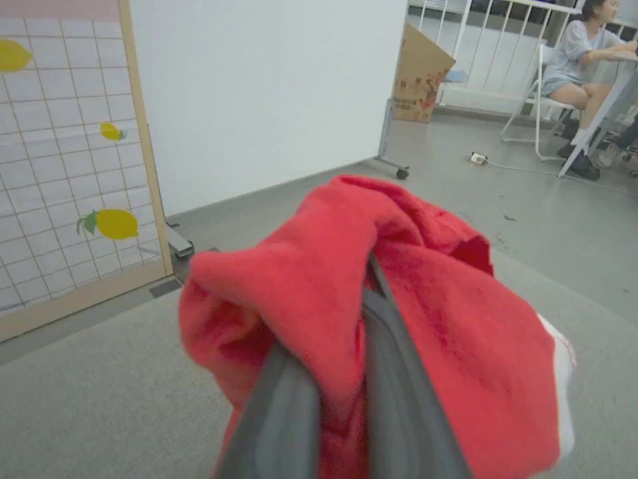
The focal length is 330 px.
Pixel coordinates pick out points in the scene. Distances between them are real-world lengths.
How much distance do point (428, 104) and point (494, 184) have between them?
122.9cm

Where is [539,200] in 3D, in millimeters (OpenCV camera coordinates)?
(1153, -205, 1671)

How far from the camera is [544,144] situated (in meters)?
2.549

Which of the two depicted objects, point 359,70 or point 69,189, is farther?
point 359,70

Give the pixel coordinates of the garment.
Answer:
[450,332]

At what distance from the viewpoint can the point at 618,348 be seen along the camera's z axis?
0.375m

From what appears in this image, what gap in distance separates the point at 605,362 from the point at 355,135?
1.301 meters

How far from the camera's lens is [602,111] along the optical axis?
191.5 centimetres

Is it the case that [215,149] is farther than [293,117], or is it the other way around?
[293,117]

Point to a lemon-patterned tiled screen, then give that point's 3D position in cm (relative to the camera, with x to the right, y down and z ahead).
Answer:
(37, 167), at (-52.4, -13.4, 60.3)

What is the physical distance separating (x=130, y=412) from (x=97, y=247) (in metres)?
0.617

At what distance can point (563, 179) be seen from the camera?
6.422ft

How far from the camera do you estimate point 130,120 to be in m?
0.674

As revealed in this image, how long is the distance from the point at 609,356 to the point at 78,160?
90.7cm

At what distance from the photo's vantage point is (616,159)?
2.449m

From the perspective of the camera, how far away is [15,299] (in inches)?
26.97

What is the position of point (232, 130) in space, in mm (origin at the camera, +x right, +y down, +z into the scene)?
(-278, -353, 1050)

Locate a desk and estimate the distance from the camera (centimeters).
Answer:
(636,74), 184.4 centimeters

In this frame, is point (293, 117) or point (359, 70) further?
point (359, 70)

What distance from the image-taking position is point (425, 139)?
233.4 cm
